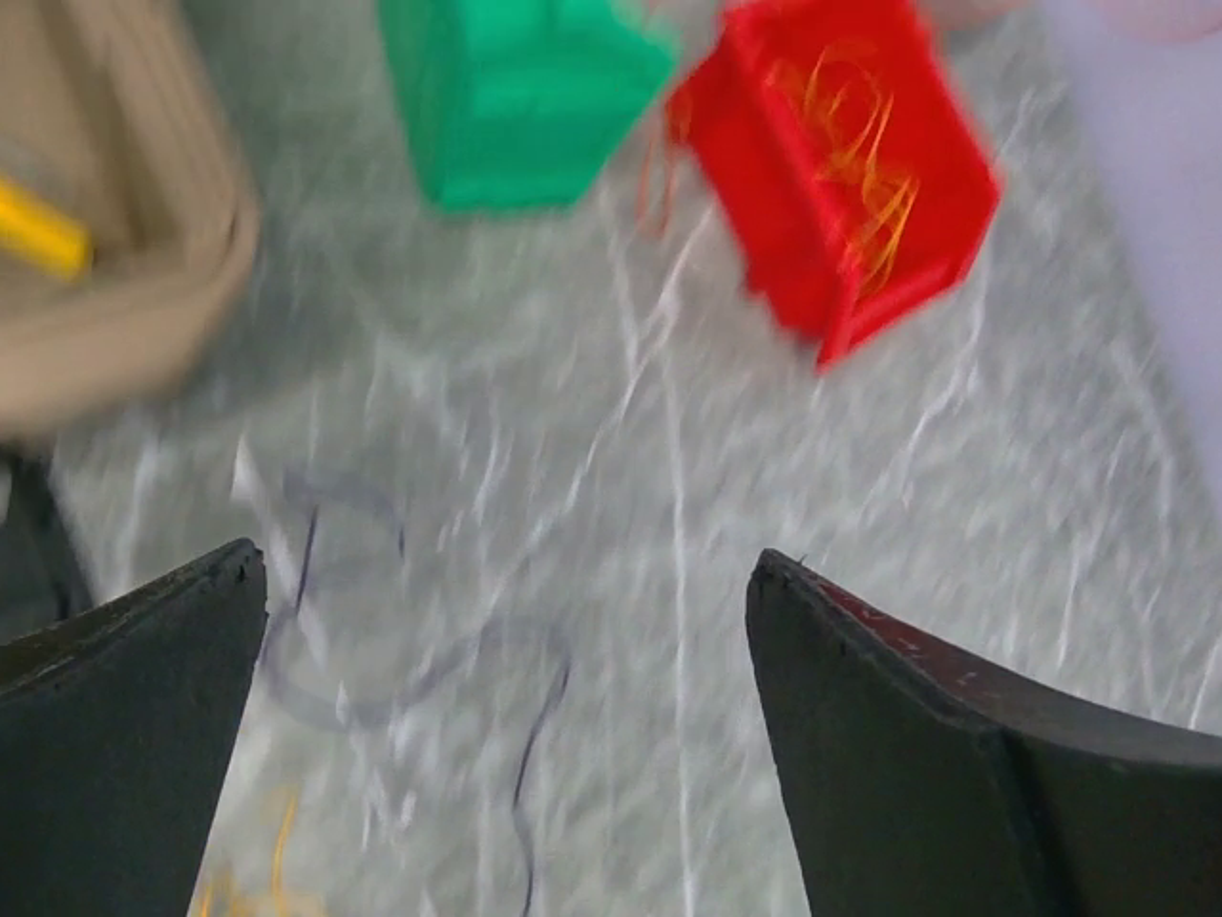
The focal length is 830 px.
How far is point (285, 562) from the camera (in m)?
0.36
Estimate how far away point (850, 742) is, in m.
0.10
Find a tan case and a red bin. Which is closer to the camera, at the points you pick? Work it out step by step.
Tan case: pixel (105, 344), depth ≈ 18.5 cm
Red bin: pixel (883, 180), depth ≈ 47.0 cm
Comparison: 18.5 < 47.0
Closer to the camera: tan case
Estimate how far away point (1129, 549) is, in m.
0.55
